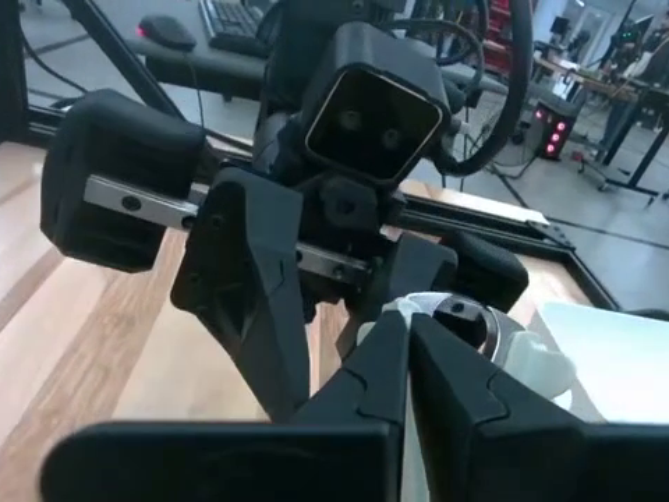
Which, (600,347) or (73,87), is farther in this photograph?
(73,87)

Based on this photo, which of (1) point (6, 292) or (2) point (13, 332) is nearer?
(2) point (13, 332)

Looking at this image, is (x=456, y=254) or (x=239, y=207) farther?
(x=456, y=254)

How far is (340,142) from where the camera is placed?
18.3 centimetres

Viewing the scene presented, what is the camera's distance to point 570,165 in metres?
4.619

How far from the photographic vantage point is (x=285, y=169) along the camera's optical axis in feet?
0.623

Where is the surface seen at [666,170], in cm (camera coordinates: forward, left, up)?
(484.8, -376.1, 90.8)

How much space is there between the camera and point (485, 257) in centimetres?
19.2

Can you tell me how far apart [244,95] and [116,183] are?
0.715 m

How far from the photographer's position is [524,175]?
394.6 centimetres

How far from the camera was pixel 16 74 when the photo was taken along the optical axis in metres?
0.495

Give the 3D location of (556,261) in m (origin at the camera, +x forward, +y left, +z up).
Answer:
(0.631, -0.320, -0.015)

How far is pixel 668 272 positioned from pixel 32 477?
3.742 metres

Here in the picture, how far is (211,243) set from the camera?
0.157 metres

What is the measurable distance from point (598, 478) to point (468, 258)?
0.163 meters

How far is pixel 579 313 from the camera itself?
374 mm

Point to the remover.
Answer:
(432, 310)

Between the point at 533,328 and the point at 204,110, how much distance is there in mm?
694
